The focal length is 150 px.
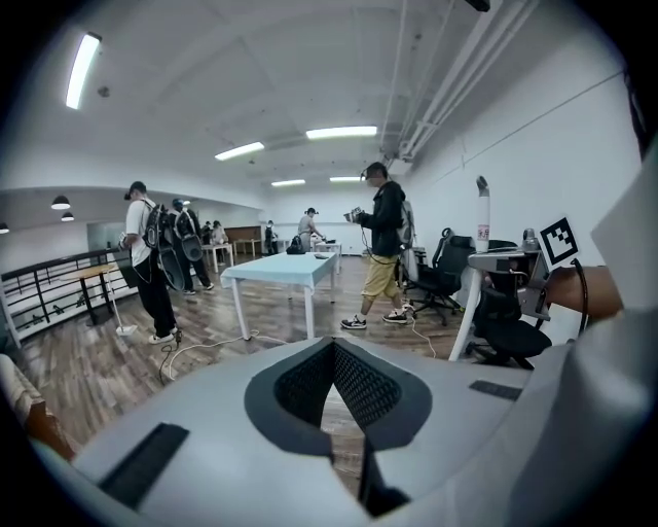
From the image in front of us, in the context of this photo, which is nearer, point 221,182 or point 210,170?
point 210,170

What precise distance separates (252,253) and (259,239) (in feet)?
2.42

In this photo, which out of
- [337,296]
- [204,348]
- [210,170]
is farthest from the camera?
[210,170]

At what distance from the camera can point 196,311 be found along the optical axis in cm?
172.2

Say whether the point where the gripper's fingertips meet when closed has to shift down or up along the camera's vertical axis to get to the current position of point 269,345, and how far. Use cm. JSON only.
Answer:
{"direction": "down", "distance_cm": 74.5}

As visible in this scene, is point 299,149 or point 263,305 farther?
point 299,149

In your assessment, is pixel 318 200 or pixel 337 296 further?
pixel 318 200

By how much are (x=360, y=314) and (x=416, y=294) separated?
137.3cm

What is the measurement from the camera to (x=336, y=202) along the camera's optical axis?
586.8cm

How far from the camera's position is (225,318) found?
5.506 ft

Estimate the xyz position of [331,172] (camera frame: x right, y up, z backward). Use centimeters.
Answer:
(2.1, 322.4, -517.7)

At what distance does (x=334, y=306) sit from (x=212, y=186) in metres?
4.77

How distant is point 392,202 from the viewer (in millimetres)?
1294

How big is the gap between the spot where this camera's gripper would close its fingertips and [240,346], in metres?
1.62

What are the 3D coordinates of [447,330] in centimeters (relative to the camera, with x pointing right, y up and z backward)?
(131.1, -78.4, -141.6)

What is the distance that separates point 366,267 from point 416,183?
278.2 centimetres

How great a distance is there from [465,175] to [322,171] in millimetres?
4665

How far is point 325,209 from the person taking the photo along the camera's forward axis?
5.99 metres

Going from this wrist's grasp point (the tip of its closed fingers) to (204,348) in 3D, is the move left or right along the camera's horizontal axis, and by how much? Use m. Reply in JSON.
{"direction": "left", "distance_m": 1.216}

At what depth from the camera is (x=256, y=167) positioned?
14.782 feet

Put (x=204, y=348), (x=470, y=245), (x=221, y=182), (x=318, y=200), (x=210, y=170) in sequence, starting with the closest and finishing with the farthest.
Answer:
(x=204, y=348)
(x=470, y=245)
(x=210, y=170)
(x=221, y=182)
(x=318, y=200)

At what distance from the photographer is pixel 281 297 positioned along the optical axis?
2406 mm

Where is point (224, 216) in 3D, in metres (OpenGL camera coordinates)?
(-4.559, 1.915, -5.768)

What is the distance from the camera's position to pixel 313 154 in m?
4.06

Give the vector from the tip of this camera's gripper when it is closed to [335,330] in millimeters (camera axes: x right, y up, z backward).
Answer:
(43, -699, -1480)

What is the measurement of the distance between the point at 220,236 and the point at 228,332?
13.172 feet

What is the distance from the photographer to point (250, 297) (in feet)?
7.68
